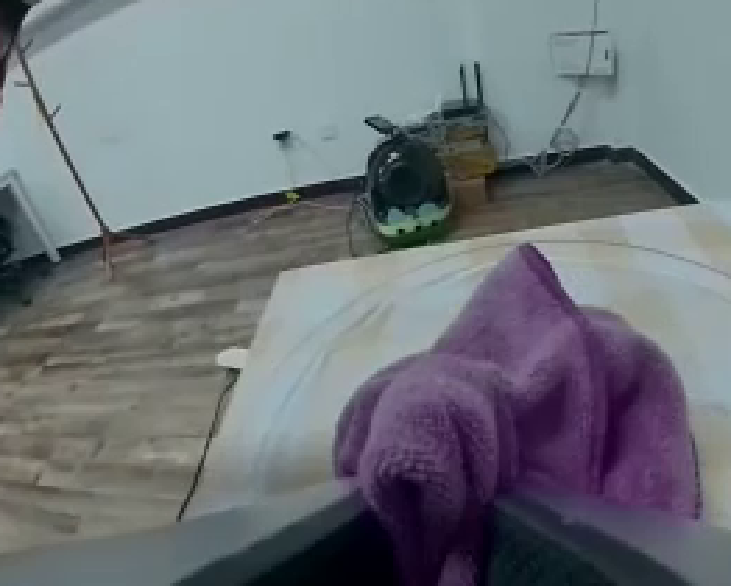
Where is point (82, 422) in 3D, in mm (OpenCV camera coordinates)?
(-1053, 476, 1425)

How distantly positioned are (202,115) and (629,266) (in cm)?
243.7

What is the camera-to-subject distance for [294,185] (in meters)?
2.376

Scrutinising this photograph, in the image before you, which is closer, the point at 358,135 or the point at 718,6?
the point at 718,6

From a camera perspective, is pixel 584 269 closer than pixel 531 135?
Yes

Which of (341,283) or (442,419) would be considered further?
(341,283)

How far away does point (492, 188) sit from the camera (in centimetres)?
195.1

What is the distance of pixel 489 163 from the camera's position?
1854mm

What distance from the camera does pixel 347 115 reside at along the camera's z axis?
210.0cm

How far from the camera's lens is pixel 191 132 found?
2.251 m

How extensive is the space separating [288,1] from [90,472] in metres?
2.097

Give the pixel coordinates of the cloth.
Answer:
(525,406)

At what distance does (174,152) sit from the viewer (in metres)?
2.326

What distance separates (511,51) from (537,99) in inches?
10.30

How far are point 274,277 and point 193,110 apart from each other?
1.133m

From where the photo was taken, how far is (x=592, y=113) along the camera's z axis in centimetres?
179.1

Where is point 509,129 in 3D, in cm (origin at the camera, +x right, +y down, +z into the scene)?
(69.9, -81.8, 192.2)

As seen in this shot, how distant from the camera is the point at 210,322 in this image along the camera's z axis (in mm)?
1699
